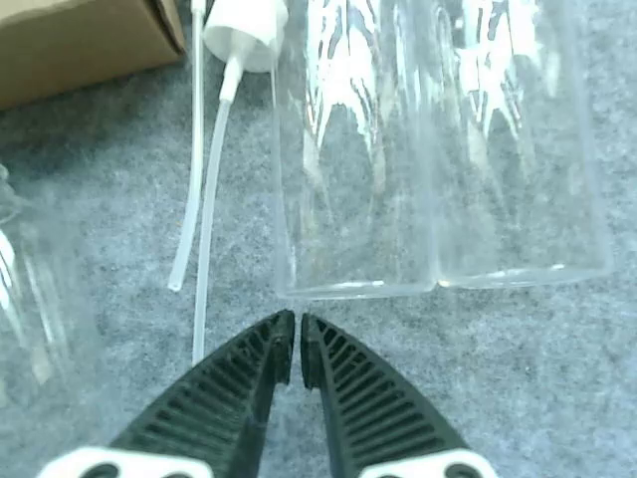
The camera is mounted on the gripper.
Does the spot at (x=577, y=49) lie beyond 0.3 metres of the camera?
no
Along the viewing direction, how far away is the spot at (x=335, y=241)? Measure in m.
That's 0.140 metres.
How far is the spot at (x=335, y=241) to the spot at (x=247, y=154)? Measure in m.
Approximately 0.040 metres.
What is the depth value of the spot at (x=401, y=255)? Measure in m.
0.139 metres.
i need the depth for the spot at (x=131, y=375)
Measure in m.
The camera is 0.136 metres from the spot at (x=131, y=375).
